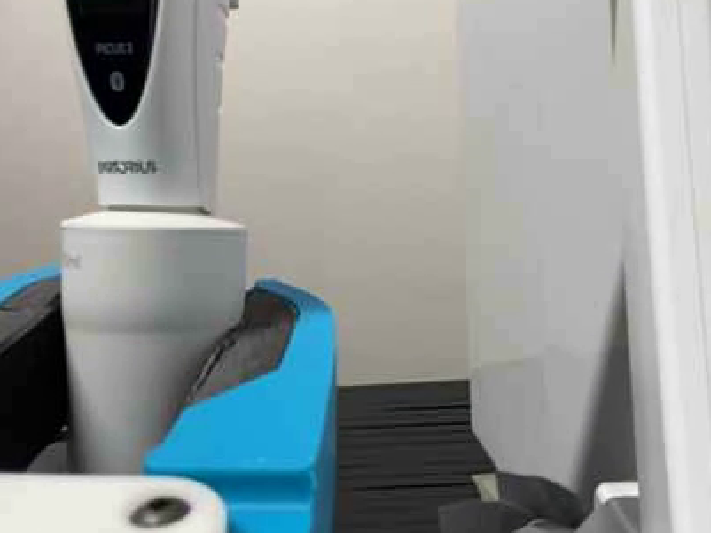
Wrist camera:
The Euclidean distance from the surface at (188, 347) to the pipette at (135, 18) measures 4.7 cm.
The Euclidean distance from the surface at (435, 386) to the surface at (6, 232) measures 57.0 cm.
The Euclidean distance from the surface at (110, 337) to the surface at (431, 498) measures 47.3 cm.
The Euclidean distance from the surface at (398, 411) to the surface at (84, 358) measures 59.2 cm.
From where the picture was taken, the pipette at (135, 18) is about 11.0 cm away.
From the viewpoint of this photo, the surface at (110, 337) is 11.1 cm away.
